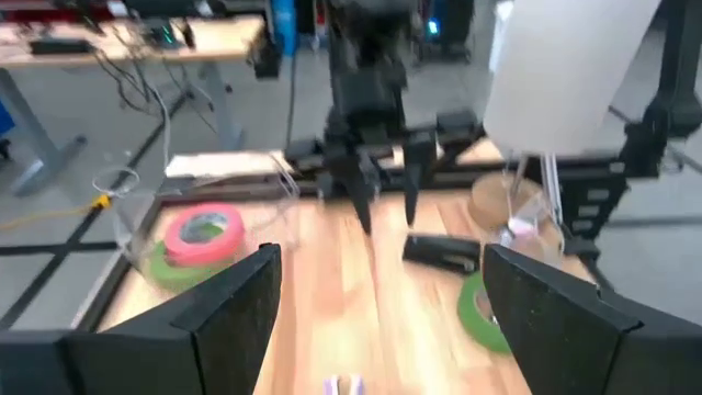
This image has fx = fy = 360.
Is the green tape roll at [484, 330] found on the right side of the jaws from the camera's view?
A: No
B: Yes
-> B
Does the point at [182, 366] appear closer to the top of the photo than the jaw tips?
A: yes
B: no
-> B
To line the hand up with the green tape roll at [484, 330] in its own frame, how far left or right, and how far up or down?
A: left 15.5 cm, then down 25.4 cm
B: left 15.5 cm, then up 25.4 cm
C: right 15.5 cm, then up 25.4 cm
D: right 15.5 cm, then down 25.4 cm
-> D
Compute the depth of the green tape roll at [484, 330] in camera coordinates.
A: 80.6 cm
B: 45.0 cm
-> B
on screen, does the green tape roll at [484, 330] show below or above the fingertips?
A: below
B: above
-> A
